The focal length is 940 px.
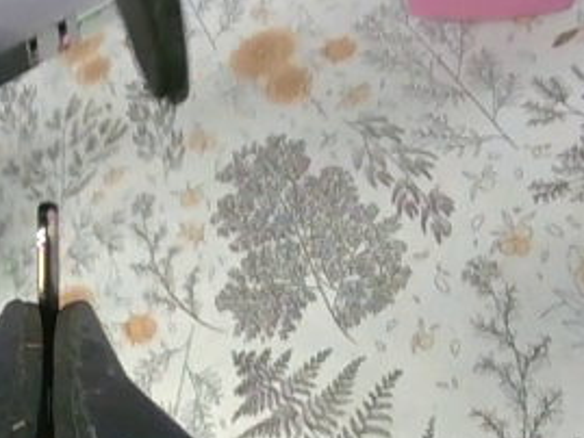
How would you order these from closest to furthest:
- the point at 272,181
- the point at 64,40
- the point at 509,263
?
the point at 509,263, the point at 272,181, the point at 64,40

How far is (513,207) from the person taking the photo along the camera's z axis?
509 millimetres

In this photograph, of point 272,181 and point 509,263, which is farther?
point 272,181

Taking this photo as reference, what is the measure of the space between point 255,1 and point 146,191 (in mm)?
170

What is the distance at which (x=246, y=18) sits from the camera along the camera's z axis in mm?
675

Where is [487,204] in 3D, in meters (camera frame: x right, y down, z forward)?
(0.095, -0.007, 0.515)

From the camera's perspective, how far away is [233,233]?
1.842 feet

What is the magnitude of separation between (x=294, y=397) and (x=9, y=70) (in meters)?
0.44

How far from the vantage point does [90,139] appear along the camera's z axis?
66.0 centimetres

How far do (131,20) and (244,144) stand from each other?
44.9 centimetres

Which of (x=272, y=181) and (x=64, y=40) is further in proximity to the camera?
(x=64, y=40)

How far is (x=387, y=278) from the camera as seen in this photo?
0.51m

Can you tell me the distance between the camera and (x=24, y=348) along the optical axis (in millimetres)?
111

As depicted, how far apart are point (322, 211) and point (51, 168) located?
218 mm

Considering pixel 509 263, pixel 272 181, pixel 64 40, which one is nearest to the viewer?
pixel 509 263

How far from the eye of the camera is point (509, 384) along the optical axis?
0.46m

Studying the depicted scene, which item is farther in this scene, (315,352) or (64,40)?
(64,40)

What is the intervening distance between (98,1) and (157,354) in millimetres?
418

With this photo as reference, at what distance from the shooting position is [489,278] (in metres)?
0.49

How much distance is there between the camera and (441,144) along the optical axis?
1.795 feet

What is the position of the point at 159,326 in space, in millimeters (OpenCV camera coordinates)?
(-77, 62, 540)

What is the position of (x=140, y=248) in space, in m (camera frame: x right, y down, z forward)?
(-0.095, 0.018, 0.581)

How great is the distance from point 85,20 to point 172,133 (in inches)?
8.93
